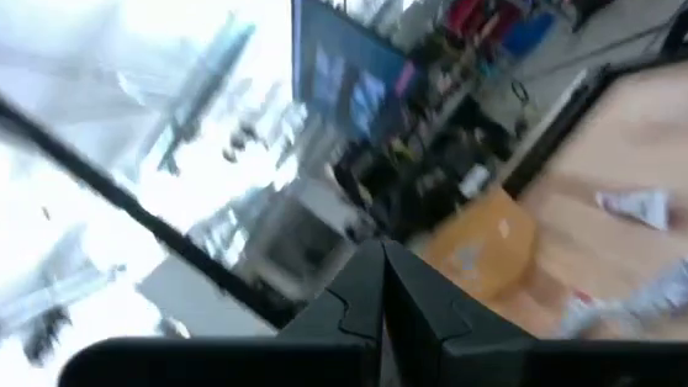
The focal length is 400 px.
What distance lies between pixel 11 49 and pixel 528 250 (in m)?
3.32

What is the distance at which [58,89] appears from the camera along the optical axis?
3.03 m

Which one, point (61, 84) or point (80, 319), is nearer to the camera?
point (61, 84)

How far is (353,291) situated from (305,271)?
180.23 inches

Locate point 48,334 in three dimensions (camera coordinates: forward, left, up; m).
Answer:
(3.452, 2.560, -1.224)

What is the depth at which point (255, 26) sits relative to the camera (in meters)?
4.06

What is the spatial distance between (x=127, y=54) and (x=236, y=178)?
1.52 metres

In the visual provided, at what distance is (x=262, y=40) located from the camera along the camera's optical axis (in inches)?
160.81

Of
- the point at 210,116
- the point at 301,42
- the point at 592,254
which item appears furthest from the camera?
the point at 210,116

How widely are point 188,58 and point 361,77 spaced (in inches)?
126.73

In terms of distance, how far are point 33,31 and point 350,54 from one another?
101.76 inches

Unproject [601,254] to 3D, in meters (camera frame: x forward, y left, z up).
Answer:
(0.422, -0.273, -0.065)

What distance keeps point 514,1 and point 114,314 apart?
535.0 cm

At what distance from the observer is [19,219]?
3.10m

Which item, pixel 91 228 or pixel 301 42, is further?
pixel 91 228

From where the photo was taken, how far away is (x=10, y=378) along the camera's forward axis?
3228mm

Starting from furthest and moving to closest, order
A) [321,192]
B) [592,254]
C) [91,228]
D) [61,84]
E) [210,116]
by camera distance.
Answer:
[321,192], [210,116], [91,228], [61,84], [592,254]

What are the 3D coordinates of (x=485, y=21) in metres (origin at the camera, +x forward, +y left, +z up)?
(4.638, -1.657, 2.019)

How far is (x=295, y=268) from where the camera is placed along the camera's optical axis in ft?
14.86

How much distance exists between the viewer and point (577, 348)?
3.4 cm

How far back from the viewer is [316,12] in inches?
43.75

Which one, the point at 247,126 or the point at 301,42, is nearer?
the point at 301,42

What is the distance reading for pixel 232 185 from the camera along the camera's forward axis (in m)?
4.28
